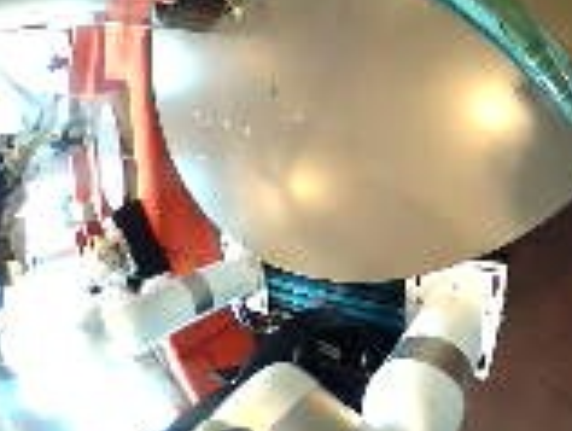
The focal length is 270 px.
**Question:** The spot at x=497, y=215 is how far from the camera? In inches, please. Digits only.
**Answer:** 8.2

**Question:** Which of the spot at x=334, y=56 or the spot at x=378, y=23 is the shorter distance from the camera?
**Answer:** spot at x=378, y=23

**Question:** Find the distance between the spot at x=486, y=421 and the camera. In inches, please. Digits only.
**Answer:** 34.5

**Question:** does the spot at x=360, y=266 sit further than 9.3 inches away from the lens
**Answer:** Yes

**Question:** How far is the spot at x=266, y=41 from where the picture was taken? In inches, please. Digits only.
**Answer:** 14.2

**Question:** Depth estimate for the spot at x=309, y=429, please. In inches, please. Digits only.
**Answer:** 6.2

